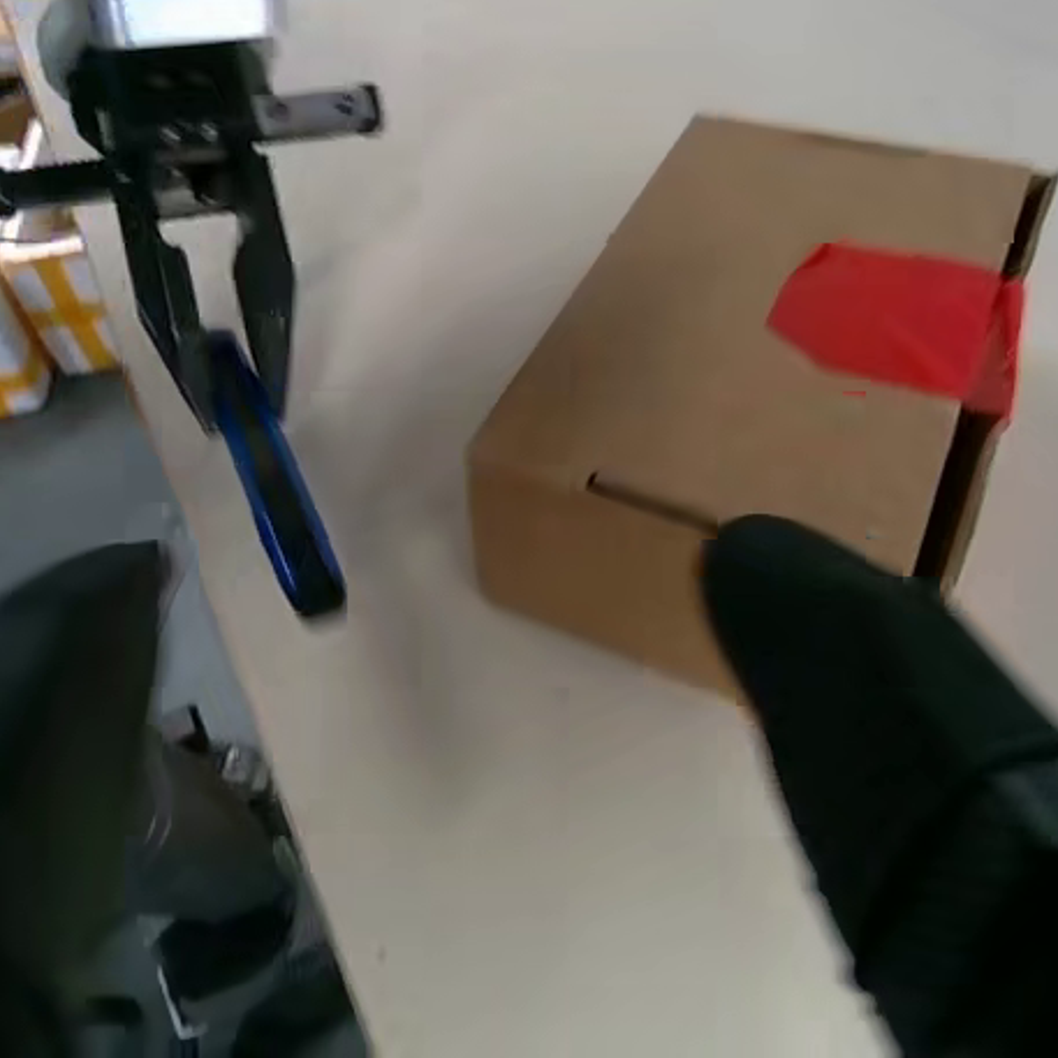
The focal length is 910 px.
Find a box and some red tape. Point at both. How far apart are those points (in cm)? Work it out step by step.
Box: pixel (660, 415), depth ≈ 19.2 cm
Red tape: pixel (922, 322), depth ≈ 19.6 cm
Offset in the image plane ≈ 6.3 cm
Depth offset = 19.6 - 19.2 = 0.4 cm
Total distance = sqrt(offset in the image plane^2 + depth offset^2) = sqrt(6.3^2 + 0.4^2) = 6.3 cm
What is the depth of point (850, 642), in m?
0.074
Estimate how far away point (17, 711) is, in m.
0.066
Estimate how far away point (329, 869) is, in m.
0.199
